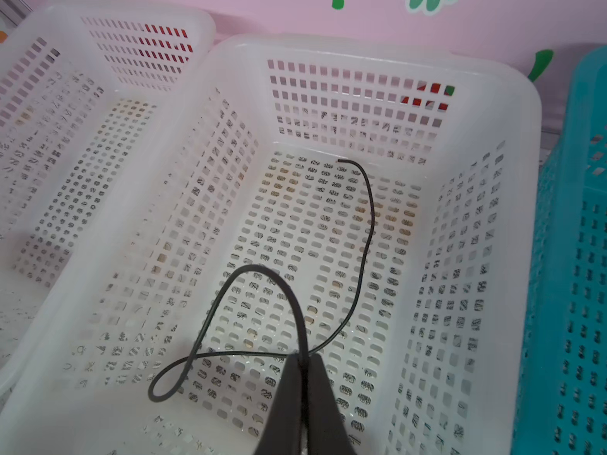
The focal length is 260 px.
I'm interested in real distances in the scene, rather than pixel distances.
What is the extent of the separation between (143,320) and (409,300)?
0.232 m

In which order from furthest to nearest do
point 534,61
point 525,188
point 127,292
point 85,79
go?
point 85,79 → point 534,61 → point 127,292 → point 525,188

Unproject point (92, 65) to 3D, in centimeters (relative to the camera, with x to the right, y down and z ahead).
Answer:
(-29.5, -21.1, 36.2)

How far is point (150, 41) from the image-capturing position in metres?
0.305

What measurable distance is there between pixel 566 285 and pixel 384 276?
0.127m

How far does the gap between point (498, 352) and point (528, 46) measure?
25.2 cm

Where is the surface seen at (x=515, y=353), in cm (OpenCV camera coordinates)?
(10.3, 5.7, 12.7)

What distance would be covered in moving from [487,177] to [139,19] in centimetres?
37.8

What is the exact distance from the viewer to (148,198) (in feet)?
0.676

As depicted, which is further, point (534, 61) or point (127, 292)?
point (534, 61)

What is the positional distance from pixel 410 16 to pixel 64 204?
0.454 m

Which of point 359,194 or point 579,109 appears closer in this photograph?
point 579,109

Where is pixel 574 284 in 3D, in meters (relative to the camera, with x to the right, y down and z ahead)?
(0.233, 0.045, 0.222)

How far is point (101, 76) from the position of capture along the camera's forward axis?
14.74 inches

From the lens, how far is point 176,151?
22.0 cm

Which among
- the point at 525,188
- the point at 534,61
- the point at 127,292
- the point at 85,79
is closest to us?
the point at 525,188

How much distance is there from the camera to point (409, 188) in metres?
0.267

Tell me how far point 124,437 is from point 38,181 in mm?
331

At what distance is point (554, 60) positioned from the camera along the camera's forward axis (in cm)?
22.8

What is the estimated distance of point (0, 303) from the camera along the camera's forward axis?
315 millimetres

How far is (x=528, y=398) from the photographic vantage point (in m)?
0.122

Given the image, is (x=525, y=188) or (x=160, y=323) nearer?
(x=525, y=188)

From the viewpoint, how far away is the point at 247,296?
0.261 meters
